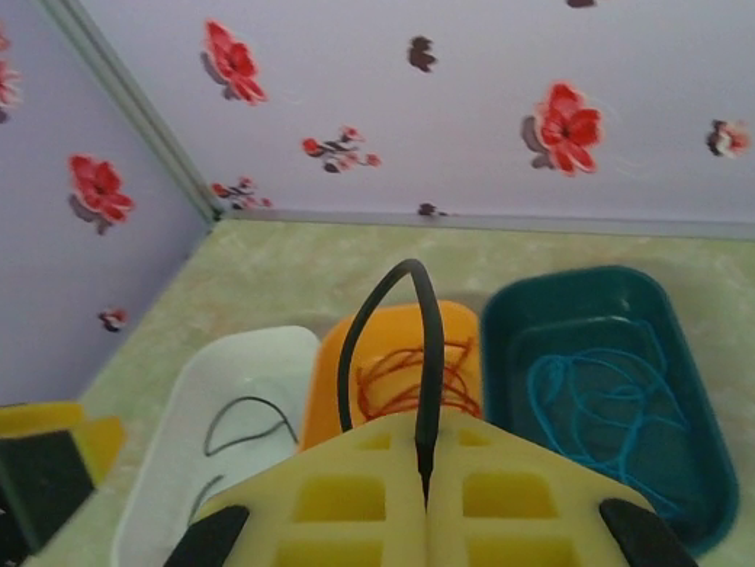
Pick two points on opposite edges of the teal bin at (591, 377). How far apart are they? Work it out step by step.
Real size ~ 22.1 cm
Edge pixels: (490, 298), (727, 451)
Apparent size = sqrt((727 - 490)**2 + (451 - 298)**2) = 282 px
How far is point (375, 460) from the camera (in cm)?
7.4
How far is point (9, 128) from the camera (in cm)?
69.2
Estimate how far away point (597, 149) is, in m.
0.608
